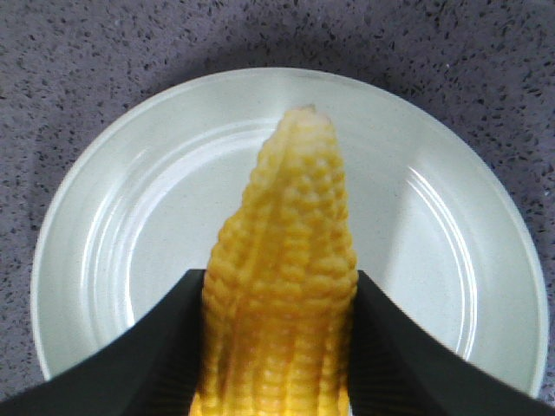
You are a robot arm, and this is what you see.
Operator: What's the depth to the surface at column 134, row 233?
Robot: roughly 180 mm
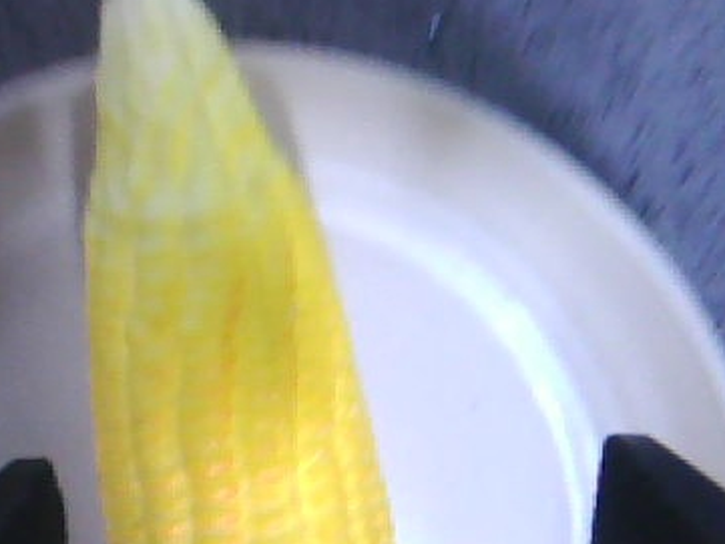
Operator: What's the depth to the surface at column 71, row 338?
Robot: roughly 179 mm
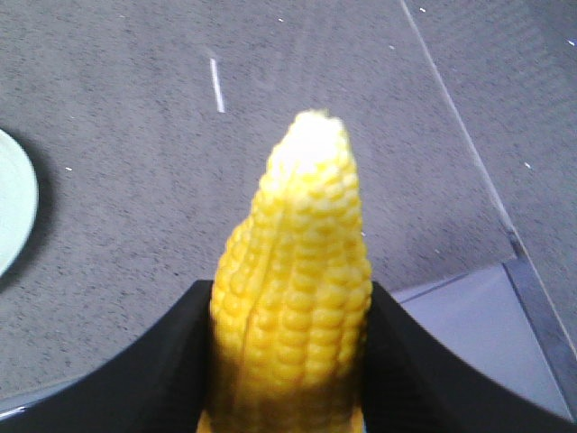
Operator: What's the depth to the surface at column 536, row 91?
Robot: roughly 523 mm
